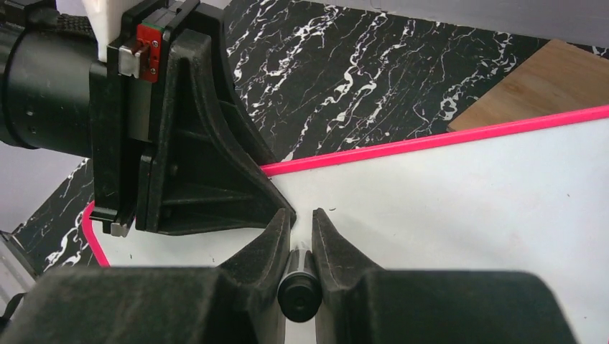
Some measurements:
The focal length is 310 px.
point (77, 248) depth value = 498 millimeters
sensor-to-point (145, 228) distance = 153 millimeters
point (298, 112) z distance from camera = 525 millimeters
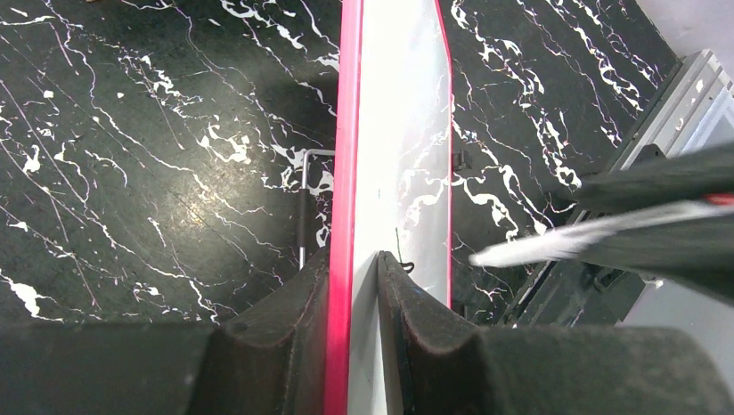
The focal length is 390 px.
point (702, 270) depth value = 100 millimeters
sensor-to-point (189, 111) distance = 326 millimeters
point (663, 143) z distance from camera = 533 millimeters
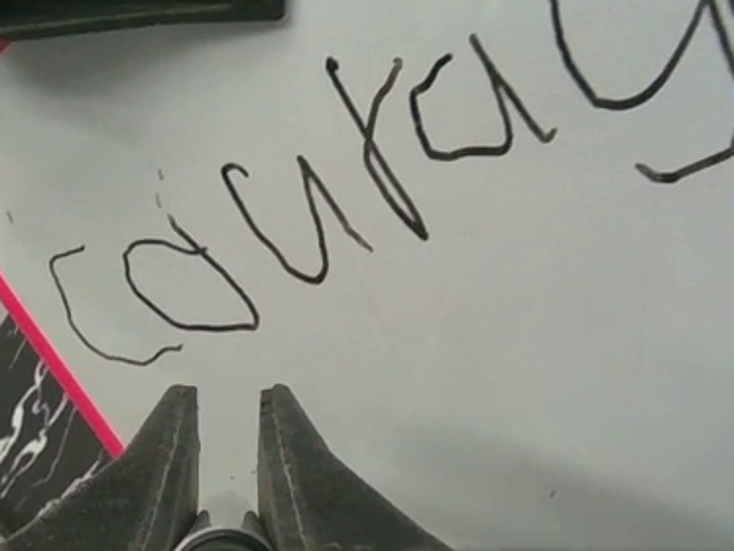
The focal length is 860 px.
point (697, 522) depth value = 253 millimeters
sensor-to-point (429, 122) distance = 220 millimeters
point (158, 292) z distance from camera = 252 millimeters
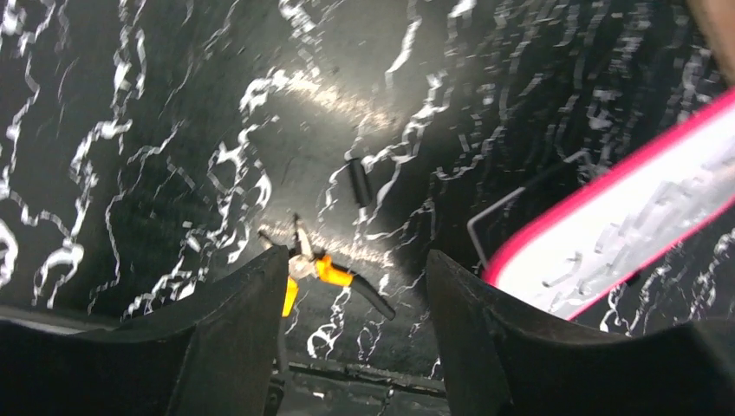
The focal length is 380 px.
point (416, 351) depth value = 385 millimeters
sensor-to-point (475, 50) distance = 331 millimeters
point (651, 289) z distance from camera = 467 millimeters
